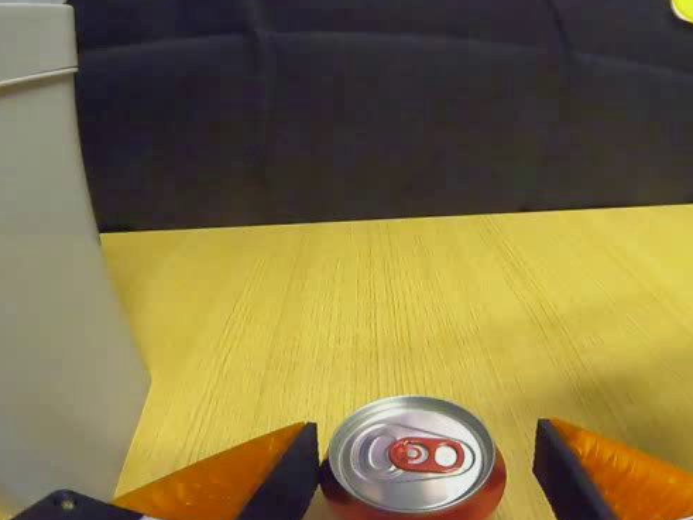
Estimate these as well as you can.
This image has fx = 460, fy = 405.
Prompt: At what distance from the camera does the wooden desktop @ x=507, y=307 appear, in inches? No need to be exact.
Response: 15 inches

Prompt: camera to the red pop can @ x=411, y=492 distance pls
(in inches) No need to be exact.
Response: 5 inches

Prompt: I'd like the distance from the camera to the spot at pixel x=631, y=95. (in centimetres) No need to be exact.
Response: 43 centimetres

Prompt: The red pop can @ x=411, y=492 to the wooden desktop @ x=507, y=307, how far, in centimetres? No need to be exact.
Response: 29 centimetres

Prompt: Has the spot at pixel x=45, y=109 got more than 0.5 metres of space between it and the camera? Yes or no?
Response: no

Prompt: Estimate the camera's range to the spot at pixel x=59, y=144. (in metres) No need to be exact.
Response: 0.21 metres

